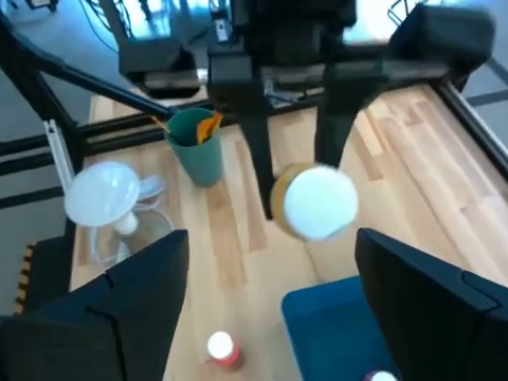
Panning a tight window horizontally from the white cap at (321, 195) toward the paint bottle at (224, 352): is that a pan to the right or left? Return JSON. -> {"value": "left"}
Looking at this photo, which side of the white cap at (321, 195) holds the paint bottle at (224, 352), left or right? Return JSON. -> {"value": "left"}
